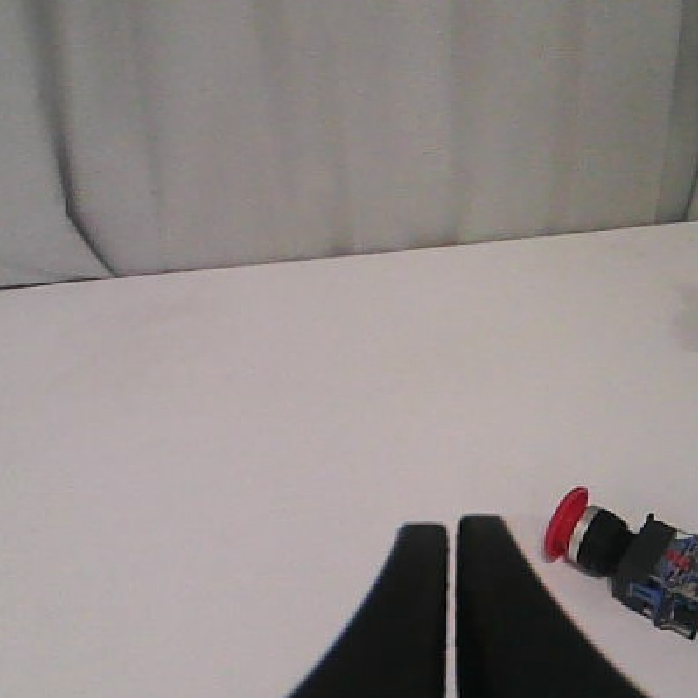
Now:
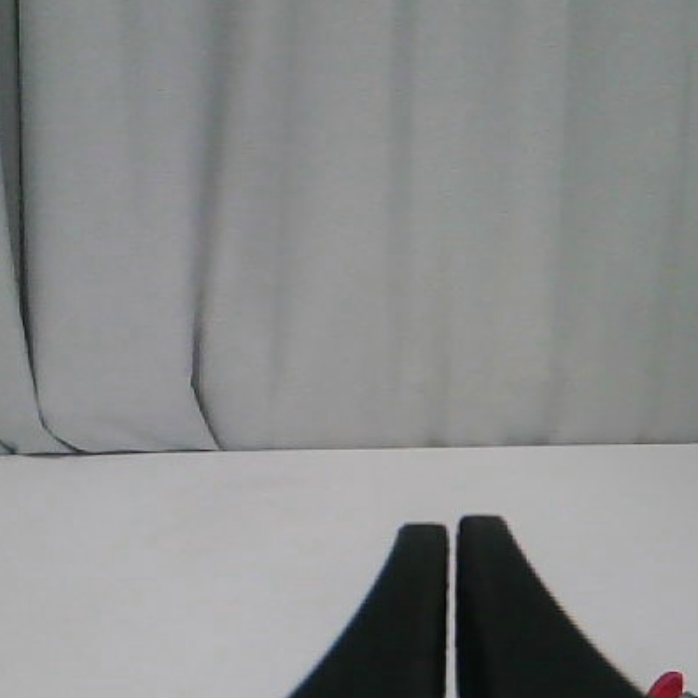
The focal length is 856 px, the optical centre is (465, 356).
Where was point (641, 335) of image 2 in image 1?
[545, 125]
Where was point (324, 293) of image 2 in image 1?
[197, 102]
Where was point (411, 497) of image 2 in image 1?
[320, 315]
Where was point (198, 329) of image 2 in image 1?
[62, 153]
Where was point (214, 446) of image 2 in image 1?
[106, 274]
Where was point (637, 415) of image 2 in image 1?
[545, 208]
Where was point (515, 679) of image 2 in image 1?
on the gripper
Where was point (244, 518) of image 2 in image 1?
[149, 354]
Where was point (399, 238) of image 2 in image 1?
[273, 35]
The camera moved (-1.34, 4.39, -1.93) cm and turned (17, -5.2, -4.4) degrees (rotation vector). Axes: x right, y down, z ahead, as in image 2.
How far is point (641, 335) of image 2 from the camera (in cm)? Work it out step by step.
Match in image 1: (545, 125)
Lens distortion: small
With the camera's turn undone = (545, 125) rotated by (-17, 5.2, 4.4) degrees = (628, 393)
Parallax in y = 393 − 335 = 58 px
Pixels from centre = 393 − 356 = 37 px
Depth = (focal length × move down − pixels from centre × move ahead) / parallax = (856 × 4.39 − 37 × (-1.93)) / 58 = (3757.84 − (-71.41)) / 58 = 3829.25 / 58 = 66.0 cm
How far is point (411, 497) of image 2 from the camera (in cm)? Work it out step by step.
Match in image 1: (320, 315)
Lens distortion: small
With the camera's turn undone = (320, 315) rotated by (-17, 5.2, 4.4) degrees = (390, 564)
Parallax in y = 564 − 497 = 67 px
Pixels from centre = 564 − 356 = 208 px
Depth = (focal length × move down − pixels from centre × move ahead) / parallax = (856 × 4.39 − 208 × (-1.93)) / 67 = (3757.84 − (-401.44)) / 67 = 4159.28 / 67 = 62.1 cm
